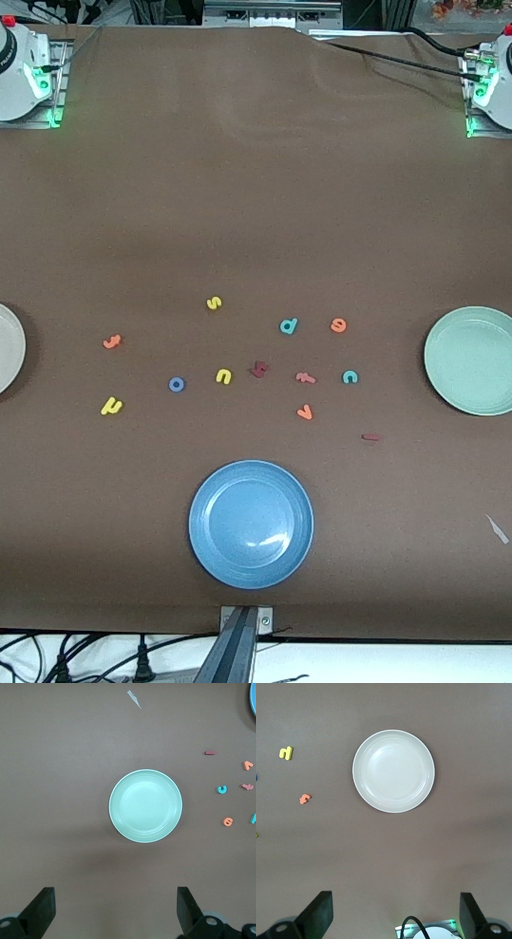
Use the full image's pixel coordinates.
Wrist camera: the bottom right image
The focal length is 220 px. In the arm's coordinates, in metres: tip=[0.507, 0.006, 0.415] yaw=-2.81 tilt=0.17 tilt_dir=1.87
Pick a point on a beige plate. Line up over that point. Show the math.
Beige plate: pixel (393, 770)
Going straight down, the gripper lands at: (407, 797)
Offset right in the image: about -0.034 m
Offset up in the image: about 0.067 m
Image right, in the arm's axes = (cos(yaw), sin(yaw)) = (cos(-2.81), sin(-2.81)) = (-0.946, -0.326)
Image up, in the arm's axes = (-sin(yaw), cos(yaw)) = (0.326, -0.946)
Move = offset right * image right + offset up * image up = -0.034 * (-0.946, -0.326) + 0.067 * (0.326, -0.946) = (0.054, -0.052) m
Target = tip + move = (0.507, 0.006) + (0.054, -0.052) = (0.561, -0.046) m
Distance to move = sqrt(0.054^2 + (-0.052)^2) = 0.075 m
Lined up before moving (within 0.02 m)? 0.075 >= 0.02, so no
